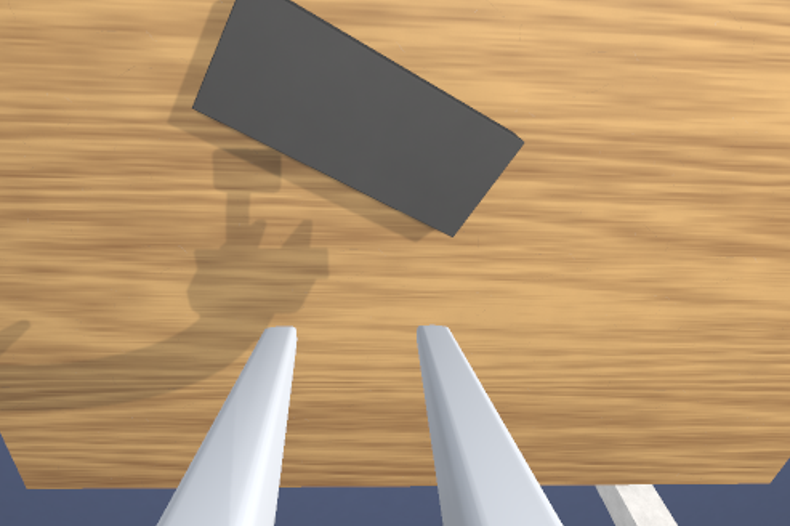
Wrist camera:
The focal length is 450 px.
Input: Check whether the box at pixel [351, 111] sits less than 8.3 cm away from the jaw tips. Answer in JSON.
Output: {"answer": false}
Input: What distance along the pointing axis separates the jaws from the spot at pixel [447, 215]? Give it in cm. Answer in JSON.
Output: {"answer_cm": 20.2}
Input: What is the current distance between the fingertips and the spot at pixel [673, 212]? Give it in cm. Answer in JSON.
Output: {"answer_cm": 35.0}
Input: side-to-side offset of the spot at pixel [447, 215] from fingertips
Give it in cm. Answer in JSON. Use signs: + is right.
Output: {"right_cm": 6.5}
